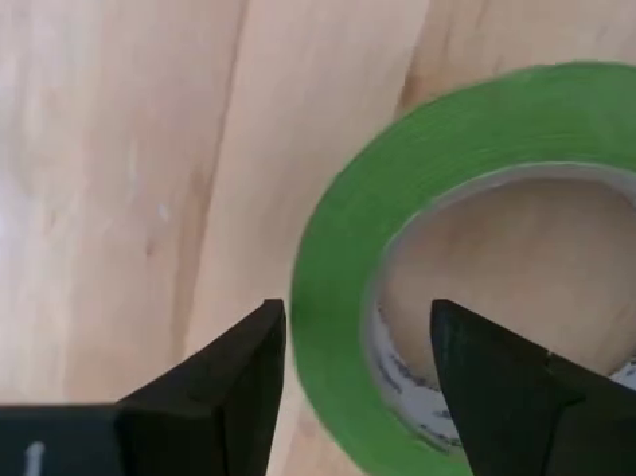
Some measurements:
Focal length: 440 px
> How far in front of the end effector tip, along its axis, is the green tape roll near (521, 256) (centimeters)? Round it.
Roughly 2 centimeters
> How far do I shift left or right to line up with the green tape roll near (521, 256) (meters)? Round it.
0.05 meters to the right
